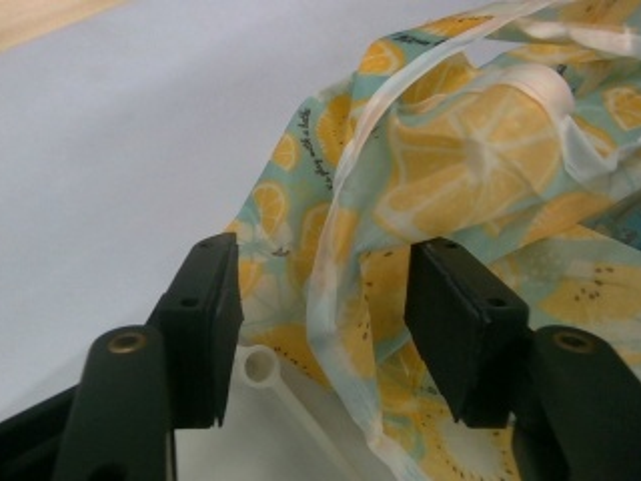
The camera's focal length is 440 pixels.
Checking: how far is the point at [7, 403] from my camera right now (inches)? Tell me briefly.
I'd say 6.6in.

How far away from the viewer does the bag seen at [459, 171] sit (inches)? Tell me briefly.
Around 4.6in.

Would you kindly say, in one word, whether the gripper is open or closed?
Open

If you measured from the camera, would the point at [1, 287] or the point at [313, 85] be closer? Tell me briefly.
The point at [1, 287] sits closer.

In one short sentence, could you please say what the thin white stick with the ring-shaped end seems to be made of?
It seems to be made of plastic.

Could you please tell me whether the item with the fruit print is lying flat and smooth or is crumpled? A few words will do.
Crumpled and bunched up

